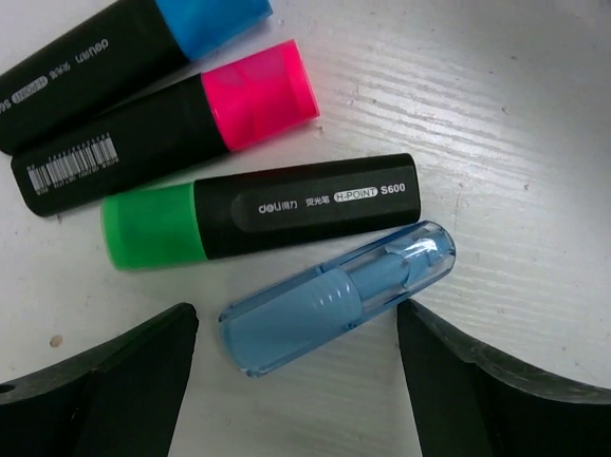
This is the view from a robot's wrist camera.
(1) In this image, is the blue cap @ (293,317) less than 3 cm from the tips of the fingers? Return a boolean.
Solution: True
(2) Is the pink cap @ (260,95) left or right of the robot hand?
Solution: Left
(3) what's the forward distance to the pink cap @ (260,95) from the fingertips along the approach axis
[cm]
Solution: 4.1 cm
